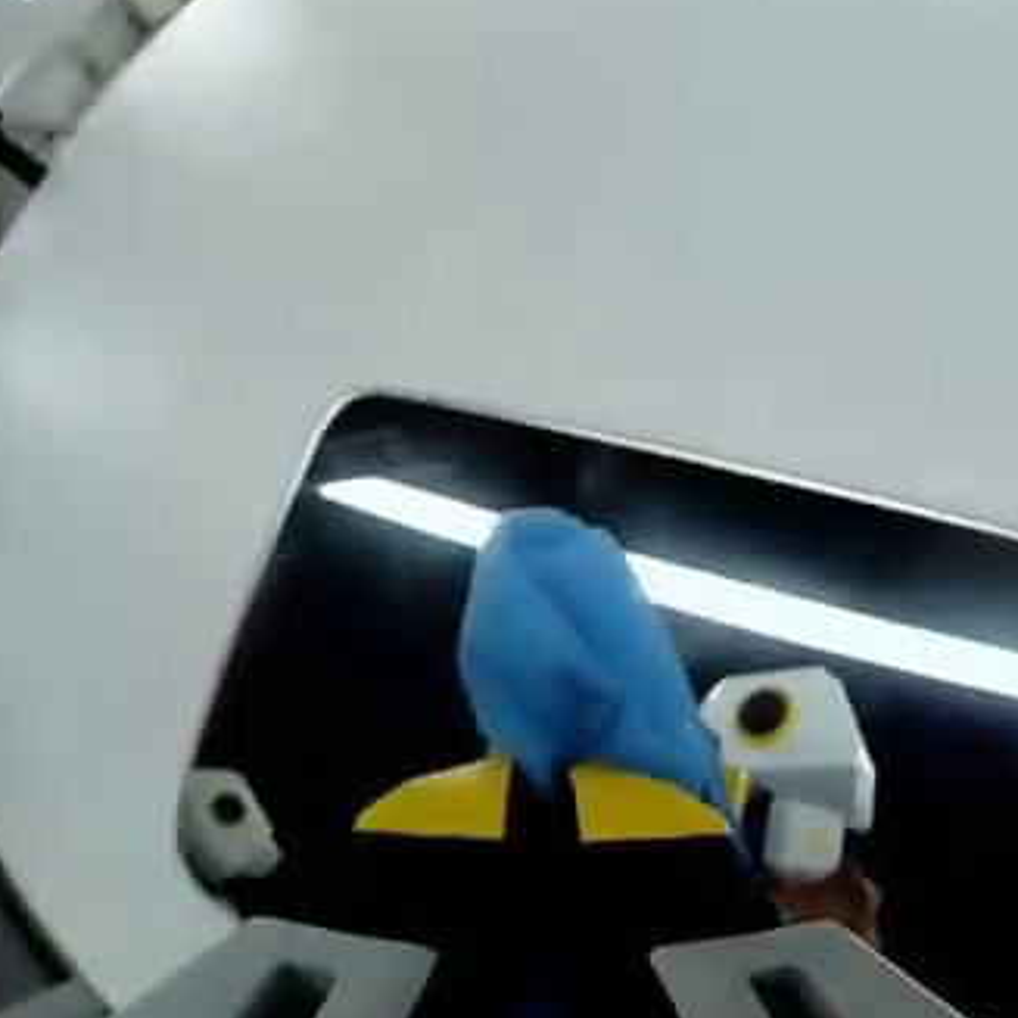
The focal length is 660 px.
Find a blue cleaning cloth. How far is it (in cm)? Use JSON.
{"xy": [577, 680], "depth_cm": 11.1}
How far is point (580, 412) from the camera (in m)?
0.17
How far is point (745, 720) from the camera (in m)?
0.12
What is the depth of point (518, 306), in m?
0.19
